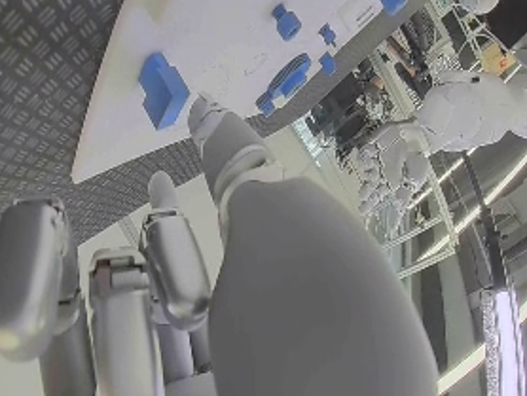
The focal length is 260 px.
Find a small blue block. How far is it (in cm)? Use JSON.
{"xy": [162, 88], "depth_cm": 11.0}
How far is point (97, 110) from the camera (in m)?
0.118
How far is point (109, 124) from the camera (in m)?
0.136
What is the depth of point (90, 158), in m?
0.149
